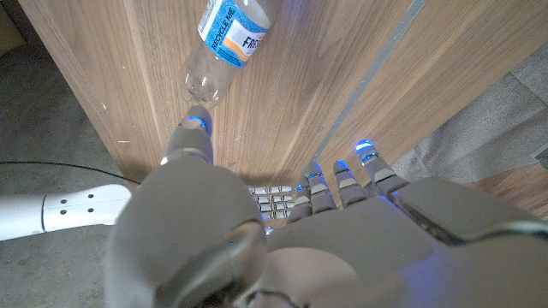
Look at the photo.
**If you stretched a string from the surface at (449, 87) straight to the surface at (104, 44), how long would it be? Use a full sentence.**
A straight line from the surface at (449, 87) to the surface at (104, 44) would be 57.7 centimeters long.

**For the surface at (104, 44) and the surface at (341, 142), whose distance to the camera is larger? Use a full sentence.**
Looking at the surface at (104, 44) and the surface at (341, 142), the one further back is the surface at (341, 142).

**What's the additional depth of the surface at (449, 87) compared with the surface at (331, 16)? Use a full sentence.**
The surface at (449, 87) sits deeper in the scene than the surface at (331, 16), by 11.4 centimeters.

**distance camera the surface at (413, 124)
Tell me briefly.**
The depth of the surface at (413, 124) is 44.3 centimeters.

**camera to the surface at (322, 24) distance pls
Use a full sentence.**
The z-distance from the camera to the surface at (322, 24) is 26.1 centimeters.

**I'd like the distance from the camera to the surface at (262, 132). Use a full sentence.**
The camera sees the surface at (262, 132) at a depth of 41.1 centimeters.

